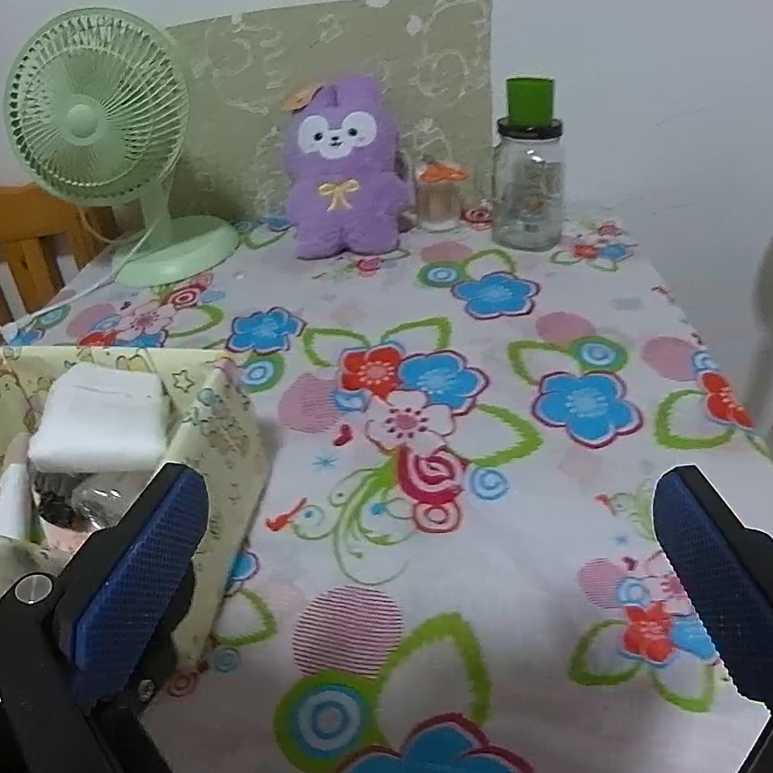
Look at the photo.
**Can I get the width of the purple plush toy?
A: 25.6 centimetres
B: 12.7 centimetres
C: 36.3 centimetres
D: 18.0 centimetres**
B: 12.7 centimetres

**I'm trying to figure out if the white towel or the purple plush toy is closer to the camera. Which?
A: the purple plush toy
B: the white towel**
B: the white towel

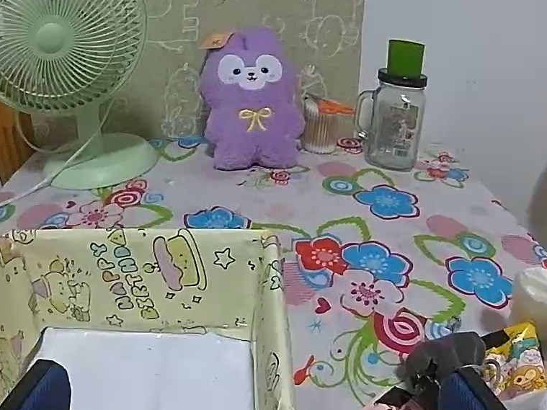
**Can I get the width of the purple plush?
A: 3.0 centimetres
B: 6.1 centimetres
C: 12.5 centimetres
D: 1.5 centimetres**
C: 12.5 centimetres

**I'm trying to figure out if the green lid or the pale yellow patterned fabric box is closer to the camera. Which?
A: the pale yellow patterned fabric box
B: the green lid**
A: the pale yellow patterned fabric box

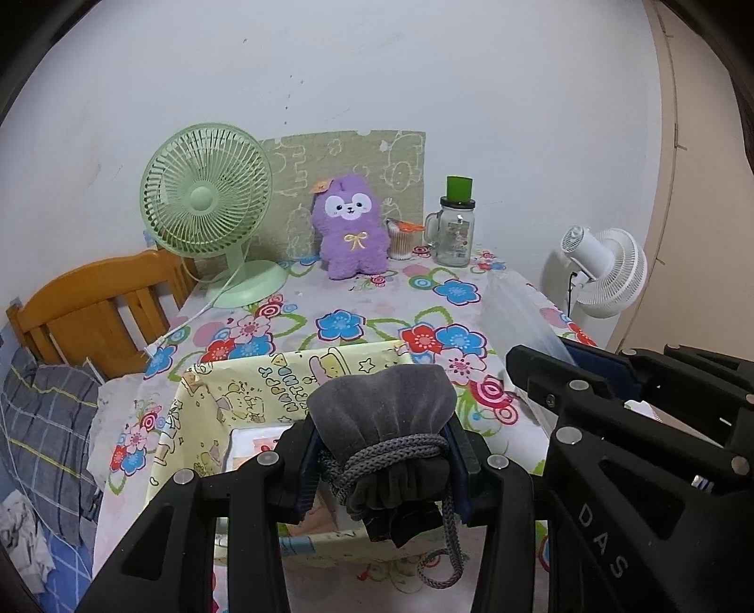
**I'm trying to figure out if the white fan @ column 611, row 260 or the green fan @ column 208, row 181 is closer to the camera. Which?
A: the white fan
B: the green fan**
B: the green fan

